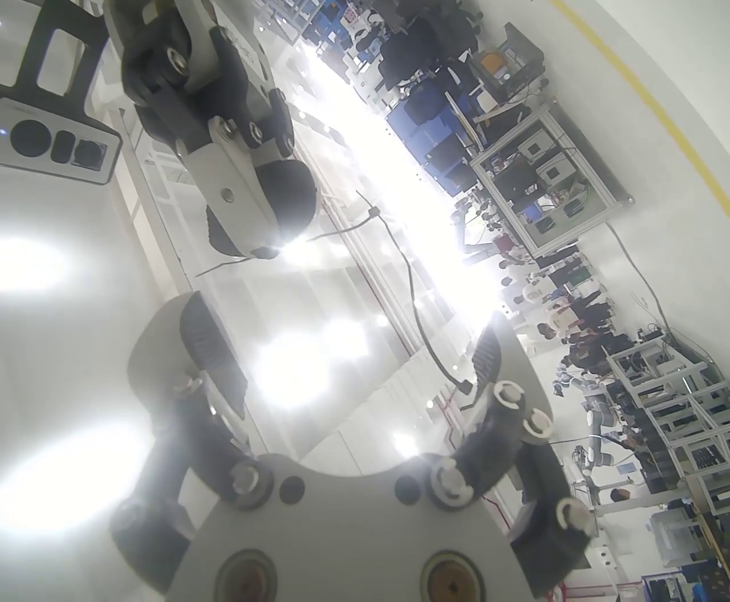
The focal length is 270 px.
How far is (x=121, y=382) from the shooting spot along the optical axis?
77.80 inches

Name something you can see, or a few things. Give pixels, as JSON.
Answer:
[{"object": "tie", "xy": [413, 297]}]

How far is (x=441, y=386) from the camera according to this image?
4.97m

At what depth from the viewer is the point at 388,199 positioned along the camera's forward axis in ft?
21.06
